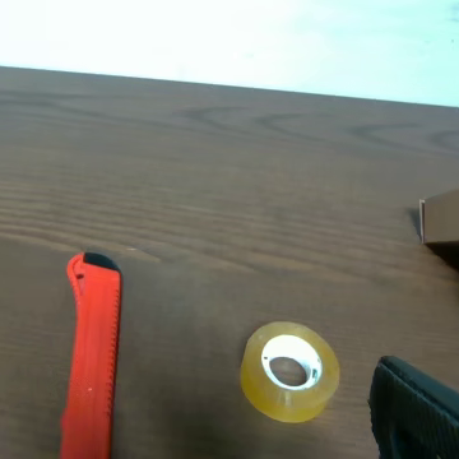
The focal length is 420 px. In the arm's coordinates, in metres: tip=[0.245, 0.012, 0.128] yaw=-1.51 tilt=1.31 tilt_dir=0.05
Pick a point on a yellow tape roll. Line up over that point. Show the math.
Yellow tape roll: pixel (290, 403)
Where the gripper would land: below the picture
Error right in the picture ≈ 0.068 m
Error up in the picture ≈ 0.058 m
Picture right, in the arm's axes = (cos(yaw), sin(yaw)) = (cos(-1.51), sin(-1.51)) = (0.061, -0.998)
Picture up, in the arm's axes = (-sin(yaw), cos(yaw)) = (0.998, 0.061)
Move = error right × picture right + error up × picture up = 0.068 × (0.061, -0.998) + 0.058 × (0.998, 0.061) = (0.062, -0.064) m
New position = tip + move = (0.245, 0.012) + (0.062, -0.064) = (0.307, -0.052) m
Length of the move = √(0.062² + (-0.064)²) = 0.089 m
Lined up before the move (within 0.02 m)? 0.089 ≥ 0.02, so no
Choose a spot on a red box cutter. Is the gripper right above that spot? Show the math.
Red box cutter: pixel (93, 273)
Where the gripper would land: below the picture
Error right in the picture ≈ -0.050 m
Error up in the picture ≈ 0.144 m
Picture right, in the arm's axes = (cos(yaw), sin(yaw)) = (cos(-1.51), sin(-1.51)) = (0.061, -0.998)
Picture up, in the arm's axes = (-sin(yaw), cos(yaw)) = (0.998, 0.061)
Move = error right × picture right + error up × picture up = -0.050 × (0.061, -0.998) + 0.144 × (0.998, 0.061) = (0.141, 0.059) m
New position = tip + move = (0.245, 0.012) + (0.141, 0.059) = (0.386, 0.071) m
Length of the move = √(0.141² + 0.059²) = 0.153 m
Lined up (within 0.02 m)? 0.153 ≥ 0.02, so no
